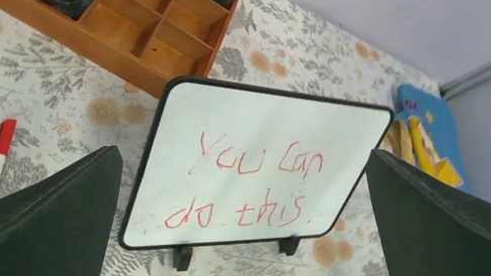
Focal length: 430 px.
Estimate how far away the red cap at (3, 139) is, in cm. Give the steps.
Physical size ≈ 3.7 cm
Edge pixels: (0, 153), (9, 119)
Size in pixels = √((9 − 0)² + (153 − 119)²) = 35 px
Distance from the camera = focal length × physical size / size in pixels = 430 × 3.7 / 35 = 45.5 cm
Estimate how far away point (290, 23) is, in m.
0.820
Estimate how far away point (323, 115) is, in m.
0.480
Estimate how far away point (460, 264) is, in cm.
8.5
